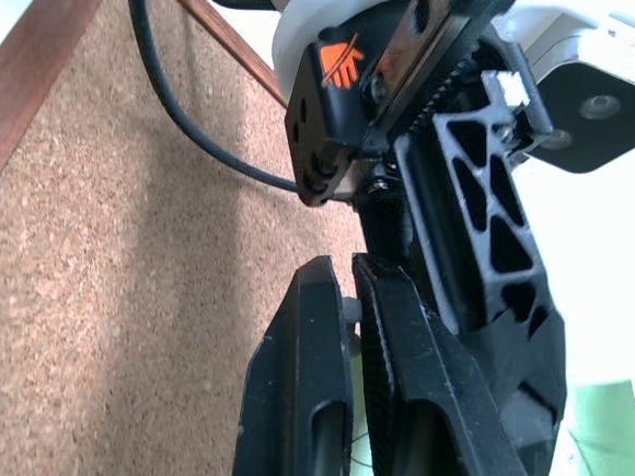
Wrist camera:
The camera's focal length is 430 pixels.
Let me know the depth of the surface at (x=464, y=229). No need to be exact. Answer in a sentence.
The range from the camera to the surface at (x=464, y=229) is 8 centimeters.

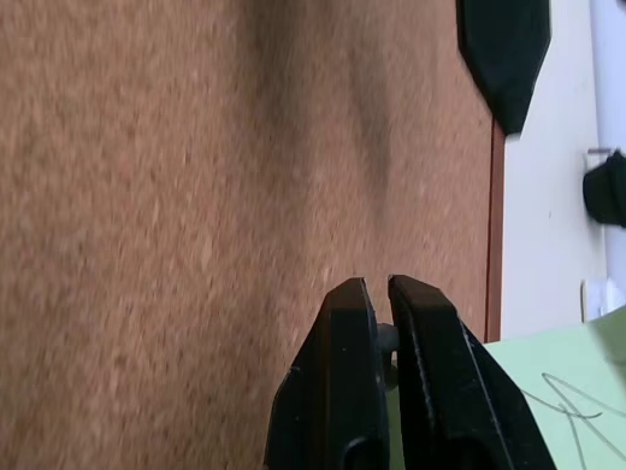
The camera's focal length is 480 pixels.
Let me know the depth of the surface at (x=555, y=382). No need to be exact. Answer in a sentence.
The range from the camera to the surface at (x=555, y=382) is 13 centimeters.

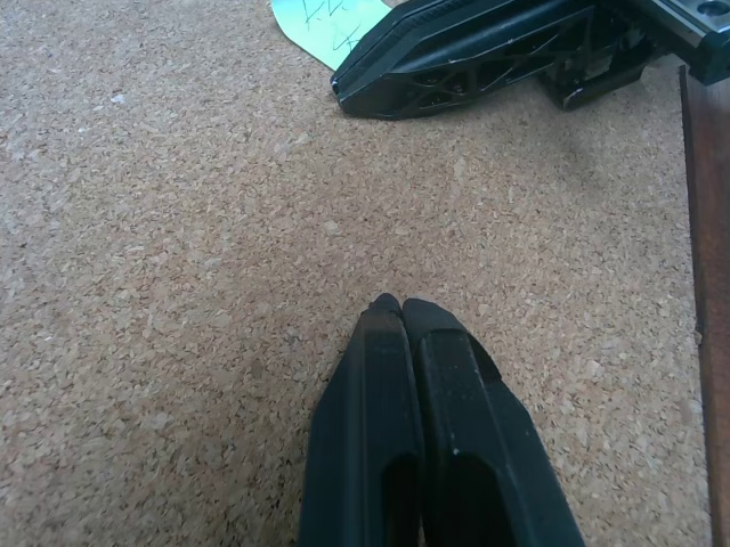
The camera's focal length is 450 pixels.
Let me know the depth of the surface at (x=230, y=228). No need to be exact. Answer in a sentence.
The range from the camera to the surface at (x=230, y=228) is 12 centimeters.

